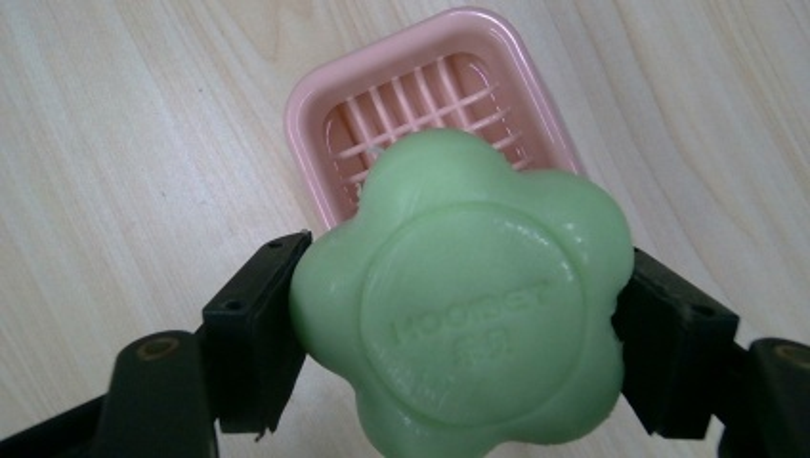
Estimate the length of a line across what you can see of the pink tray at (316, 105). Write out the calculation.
True span ≈ 8.3 cm
Opposite edges: (302, 177), (540, 82)
Span in the image = √((540 - 302)² + (177 - 82)²) = 256 px
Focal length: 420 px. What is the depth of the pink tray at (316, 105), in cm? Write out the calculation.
Distance from the camera = focal length × true span / span in the image = 420 × 8.3 / 256 = 13.6 cm
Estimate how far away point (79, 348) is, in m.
0.169
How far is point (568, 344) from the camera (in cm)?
7.1
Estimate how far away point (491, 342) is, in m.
0.069
